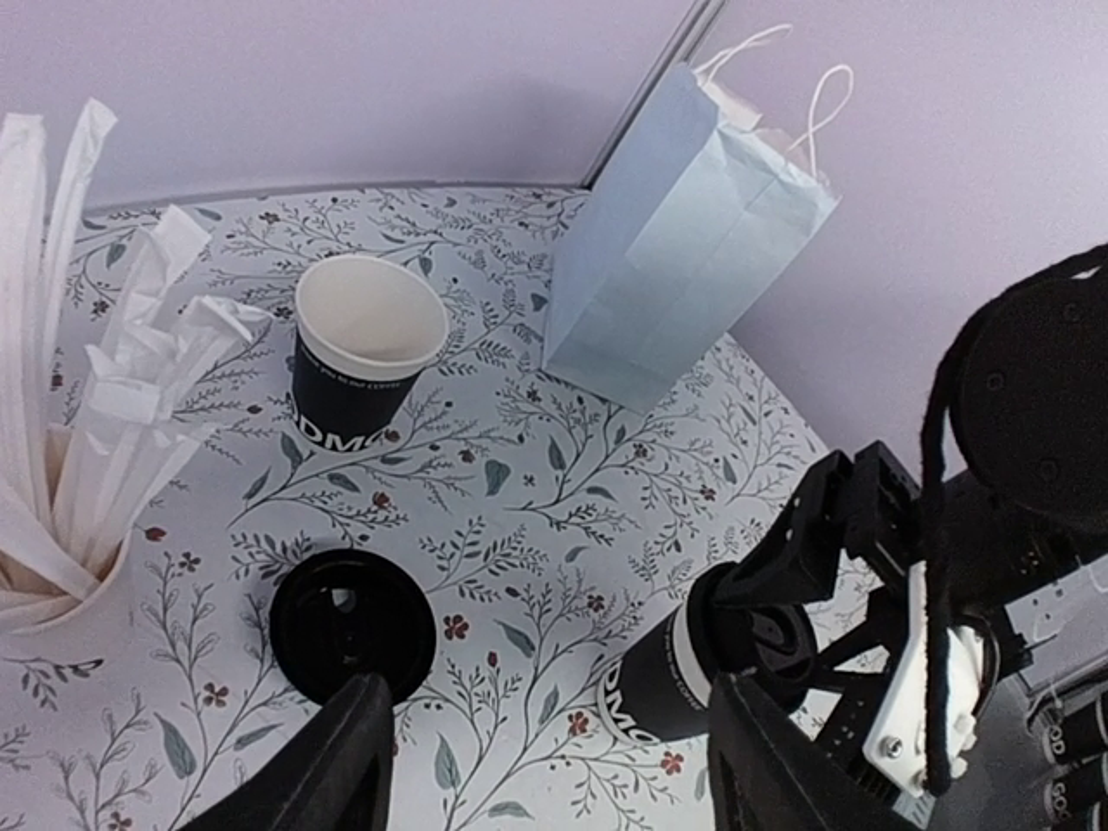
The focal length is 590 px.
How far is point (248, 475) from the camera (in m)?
0.328
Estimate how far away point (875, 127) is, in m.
0.590
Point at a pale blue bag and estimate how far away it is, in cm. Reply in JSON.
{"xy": [705, 203], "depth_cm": 39.1}
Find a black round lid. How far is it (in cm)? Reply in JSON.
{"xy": [348, 613], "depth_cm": 29.8}
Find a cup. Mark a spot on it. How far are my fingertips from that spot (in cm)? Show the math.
Where the fingertips would meet: pixel (551, 705), depth ≈ 9.4 cm
Cup: pixel (371, 319), depth ≈ 35.1 cm
Forward = object depth - fingertip depth = 35.1 - 9.4 = 25.7 cm
Right of the fingertips ≈ -11.0 cm
Down from the fingertips ≈ -10.6 cm
Distance = √(forward² + right² + down²) = √(25.7² + (-11.0)² + (-10.6)²) = 29.9 cm
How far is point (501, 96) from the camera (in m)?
0.624
